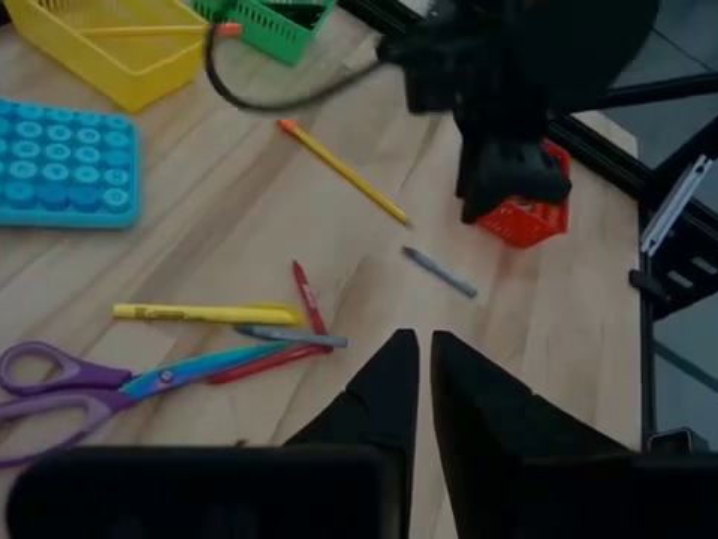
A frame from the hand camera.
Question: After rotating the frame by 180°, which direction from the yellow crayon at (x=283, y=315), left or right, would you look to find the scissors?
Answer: right

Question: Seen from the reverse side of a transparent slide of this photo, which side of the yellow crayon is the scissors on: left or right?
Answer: right

